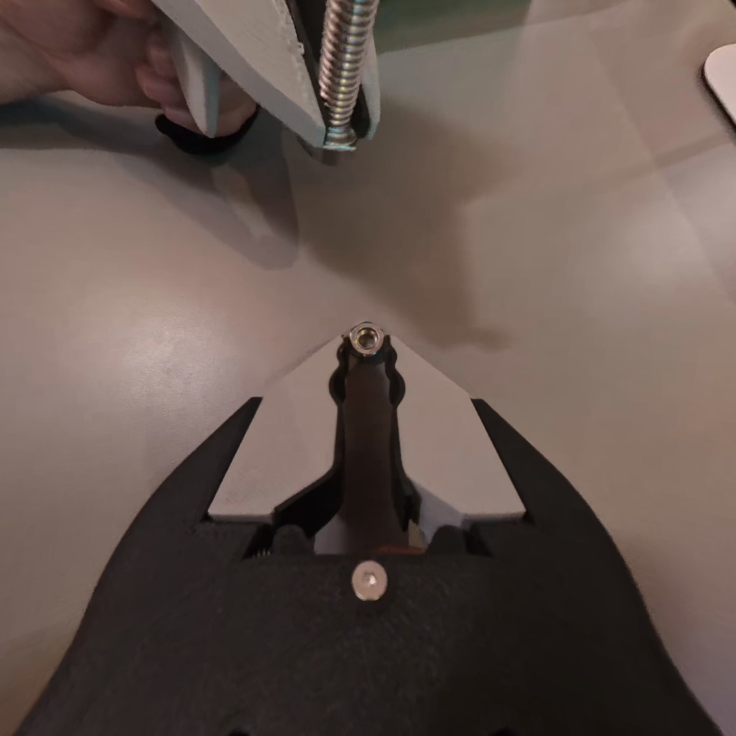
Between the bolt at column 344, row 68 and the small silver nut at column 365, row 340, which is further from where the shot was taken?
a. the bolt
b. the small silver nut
b. the small silver nut
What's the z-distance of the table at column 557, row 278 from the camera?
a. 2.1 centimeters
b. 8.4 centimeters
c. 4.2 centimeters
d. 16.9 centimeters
d. 16.9 centimeters
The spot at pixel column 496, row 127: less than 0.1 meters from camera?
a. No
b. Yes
a. No
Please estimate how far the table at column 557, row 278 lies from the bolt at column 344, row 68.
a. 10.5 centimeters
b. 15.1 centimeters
b. 15.1 centimeters
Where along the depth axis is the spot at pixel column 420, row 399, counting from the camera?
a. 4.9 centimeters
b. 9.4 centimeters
b. 9.4 centimeters
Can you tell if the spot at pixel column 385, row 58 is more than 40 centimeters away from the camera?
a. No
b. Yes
a. No
